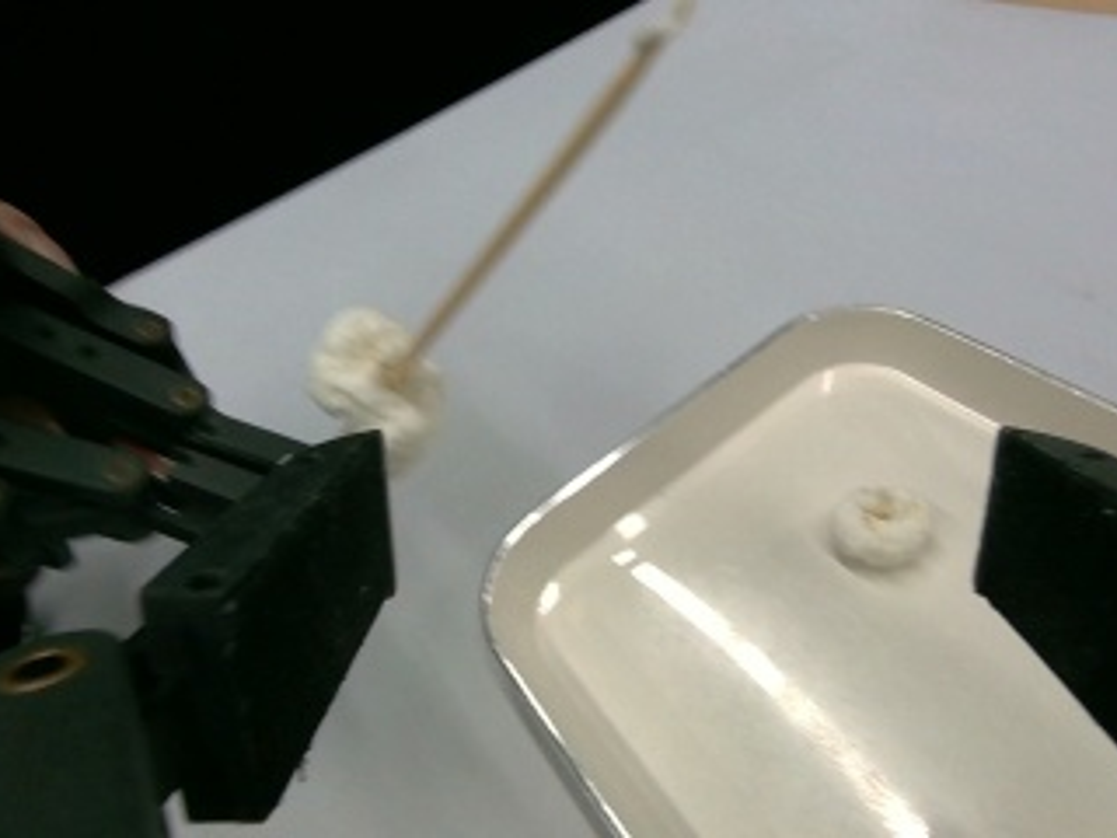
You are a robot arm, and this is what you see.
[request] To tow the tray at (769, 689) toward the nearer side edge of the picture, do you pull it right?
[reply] yes
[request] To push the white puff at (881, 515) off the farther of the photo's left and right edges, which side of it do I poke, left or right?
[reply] right
